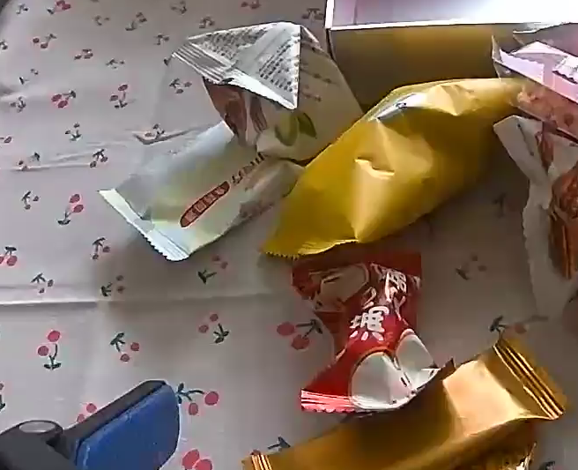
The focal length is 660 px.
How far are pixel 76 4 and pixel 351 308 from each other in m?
0.336

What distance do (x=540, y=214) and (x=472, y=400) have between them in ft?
0.234

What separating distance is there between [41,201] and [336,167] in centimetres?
17.4

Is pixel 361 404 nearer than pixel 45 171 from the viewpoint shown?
Yes

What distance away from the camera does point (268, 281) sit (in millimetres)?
267

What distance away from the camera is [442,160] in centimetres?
23.9

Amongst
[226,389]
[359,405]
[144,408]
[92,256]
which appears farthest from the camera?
[92,256]

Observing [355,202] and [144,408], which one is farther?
[355,202]

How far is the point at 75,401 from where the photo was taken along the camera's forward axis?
0.252 meters

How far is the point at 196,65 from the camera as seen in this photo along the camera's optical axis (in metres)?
0.283

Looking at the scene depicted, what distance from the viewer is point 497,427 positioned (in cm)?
19.3

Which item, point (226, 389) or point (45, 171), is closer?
point (226, 389)

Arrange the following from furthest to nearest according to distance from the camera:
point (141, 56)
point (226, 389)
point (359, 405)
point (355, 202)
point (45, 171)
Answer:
point (141, 56) → point (45, 171) → point (226, 389) → point (355, 202) → point (359, 405)

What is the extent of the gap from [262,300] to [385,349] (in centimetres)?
7.3

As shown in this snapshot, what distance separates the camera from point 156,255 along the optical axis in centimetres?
28.7

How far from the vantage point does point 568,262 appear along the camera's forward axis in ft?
0.696

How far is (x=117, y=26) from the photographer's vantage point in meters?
0.412

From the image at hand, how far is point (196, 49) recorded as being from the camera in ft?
0.938

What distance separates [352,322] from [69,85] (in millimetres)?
260

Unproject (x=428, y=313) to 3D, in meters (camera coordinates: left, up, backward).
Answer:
(-0.052, -0.029, -0.241)

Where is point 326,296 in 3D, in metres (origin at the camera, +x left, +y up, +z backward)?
(-0.013, -0.022, -0.230)

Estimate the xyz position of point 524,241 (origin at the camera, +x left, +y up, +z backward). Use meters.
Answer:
(-0.093, -0.003, -0.249)

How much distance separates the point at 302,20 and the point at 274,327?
194 millimetres
